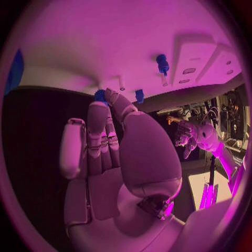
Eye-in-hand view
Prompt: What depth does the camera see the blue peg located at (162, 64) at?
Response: 64 mm

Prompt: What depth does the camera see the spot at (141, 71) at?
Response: 94 mm

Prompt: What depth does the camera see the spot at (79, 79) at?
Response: 82 mm

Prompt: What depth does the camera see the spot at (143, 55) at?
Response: 65 mm

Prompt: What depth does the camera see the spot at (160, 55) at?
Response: 63 mm

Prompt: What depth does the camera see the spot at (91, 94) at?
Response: 136 mm

